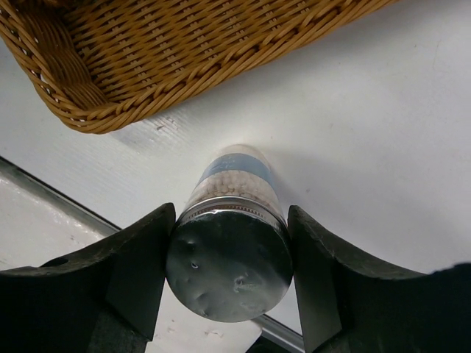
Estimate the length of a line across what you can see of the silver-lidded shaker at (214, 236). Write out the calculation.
True span: about 4.8 cm
Opposite edges: (169, 244), (286, 225)
Span in the image = sqrt((286 - 169)^2 + (244 - 225)^2) = 119 px
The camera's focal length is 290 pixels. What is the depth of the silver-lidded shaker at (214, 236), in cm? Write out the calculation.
Distance from the camera = focal length * true span / span in the image = 290 * 4.8 / 119 = 11.7 cm
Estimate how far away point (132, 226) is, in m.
0.11
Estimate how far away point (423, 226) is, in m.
0.28
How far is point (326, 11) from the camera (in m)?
0.17
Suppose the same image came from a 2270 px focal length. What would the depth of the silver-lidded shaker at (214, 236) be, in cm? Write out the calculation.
Distance from the camera = focal length * true span / span in the image = 2270 * 4.8 / 119 = 91.6 cm
